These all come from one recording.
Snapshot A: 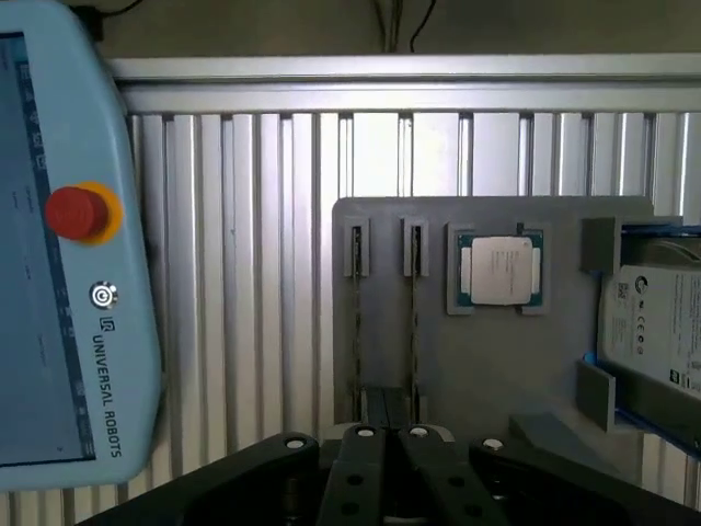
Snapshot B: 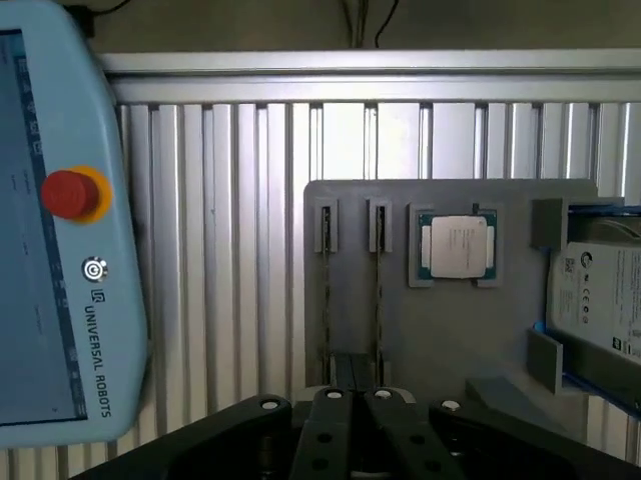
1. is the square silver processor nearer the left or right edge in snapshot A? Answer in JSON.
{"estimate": "right"}
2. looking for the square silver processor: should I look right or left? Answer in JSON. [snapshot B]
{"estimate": "right"}
